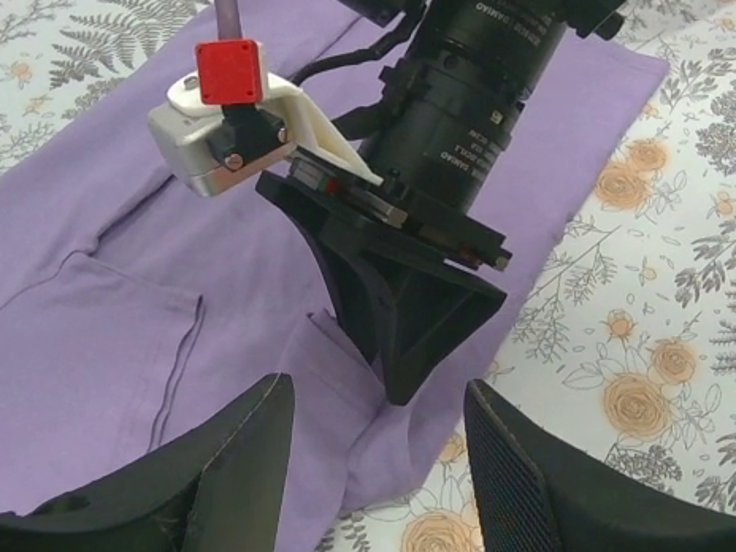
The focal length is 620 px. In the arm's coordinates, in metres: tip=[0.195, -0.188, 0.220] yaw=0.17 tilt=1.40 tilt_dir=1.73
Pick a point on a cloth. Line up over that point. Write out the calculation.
Cloth: at (91, 310)
Where the gripper would land: (356, 544)
Error right in the image ≈ -0.167 m
Error up in the image ≈ 0.134 m
Image right, in the arm's axes = (cos(yaw), sin(yaw)) = (cos(0.17), sin(0.17)) = (0.986, 0.169)
Image up, in the arm's axes = (-sin(yaw), cos(yaw)) = (-0.169, 0.986)
Move = error right × image right + error up × image up = -0.167 × (0.986, 0.169) + 0.134 × (-0.169, 0.986) = (-0.187, 0.104) m
New position = tip + move = (0.195, -0.188) + (-0.187, 0.104) = (0.008, -0.084) m
Length of the move = √((-0.187)² + 0.104²) = 0.214 m
Lined up before moving (within 0.02 m)? 0.214 ≥ 0.02, so no
